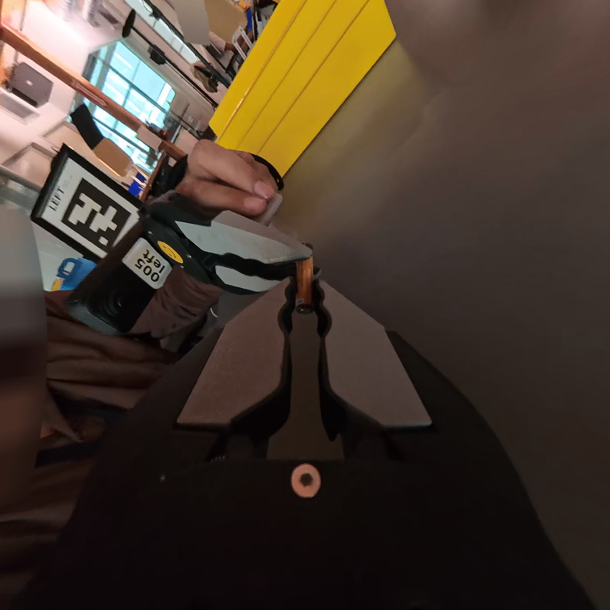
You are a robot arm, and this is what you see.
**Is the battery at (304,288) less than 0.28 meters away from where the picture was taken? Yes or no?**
yes

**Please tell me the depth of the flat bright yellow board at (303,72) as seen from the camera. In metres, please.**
0.306 meters

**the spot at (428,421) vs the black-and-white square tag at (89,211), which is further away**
the black-and-white square tag at (89,211)

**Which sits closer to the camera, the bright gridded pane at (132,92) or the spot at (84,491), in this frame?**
the spot at (84,491)

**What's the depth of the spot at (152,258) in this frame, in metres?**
0.226 meters

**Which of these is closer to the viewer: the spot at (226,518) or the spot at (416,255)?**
the spot at (226,518)

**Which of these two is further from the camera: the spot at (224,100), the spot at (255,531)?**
the spot at (224,100)

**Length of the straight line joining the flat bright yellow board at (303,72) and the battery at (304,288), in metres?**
0.316 meters

